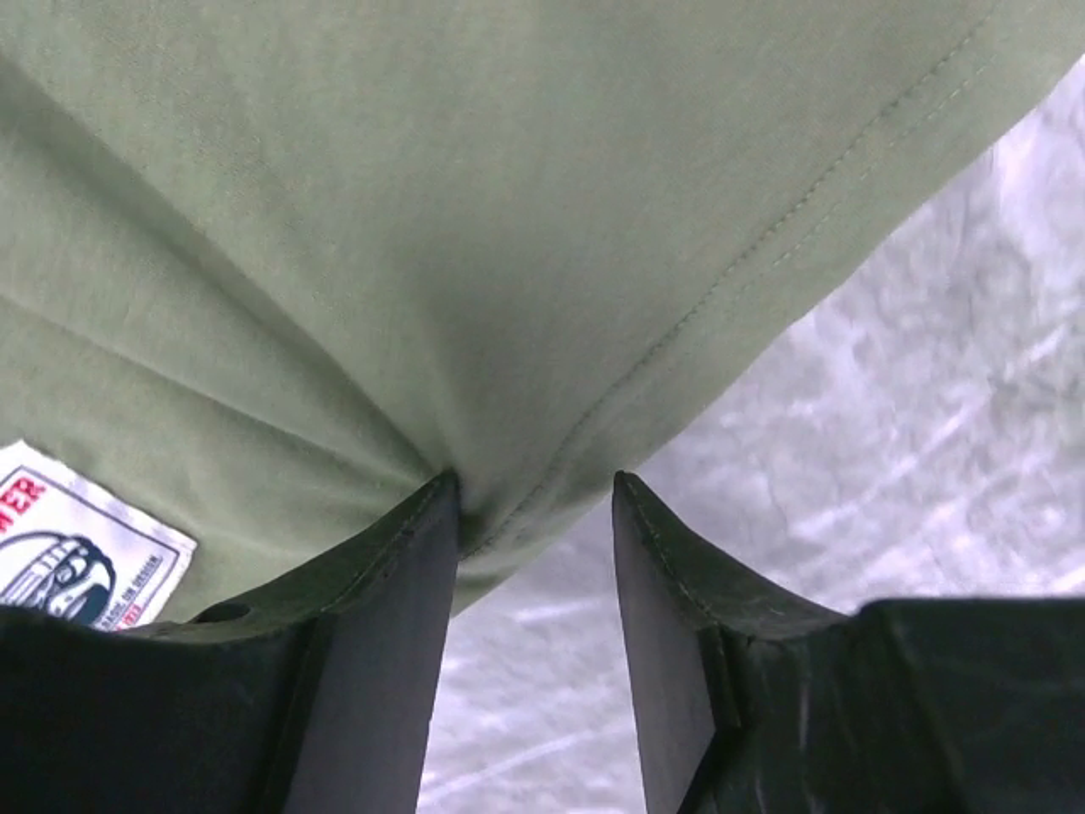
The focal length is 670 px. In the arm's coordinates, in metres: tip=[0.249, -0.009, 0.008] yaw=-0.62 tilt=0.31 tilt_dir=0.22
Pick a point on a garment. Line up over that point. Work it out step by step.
Garment: pixel (336, 253)
Where the gripper would land: (532, 486)
Error right in the image ≈ -0.031 m
Error up in the image ≈ 0.058 m
Image right, in the arm's axes = (cos(yaw), sin(yaw)) = (cos(-0.62), sin(-0.62)) = (0.814, -0.581)
Image up, in the arm's axes = (-sin(yaw), cos(yaw)) = (0.581, 0.814)
Move = error right × image right + error up × image up = -0.031 × (0.814, -0.581) + 0.058 × (0.581, 0.814) = (0.008, 0.065) m
Goal = tip + move = (0.249, -0.009) + (0.008, 0.065) = (0.257, 0.056) m
Length of the move = √(0.008² + 0.065²) = 0.065 m
Already lined up (within 0.02 m)? 0.065 ≥ 0.02, so no
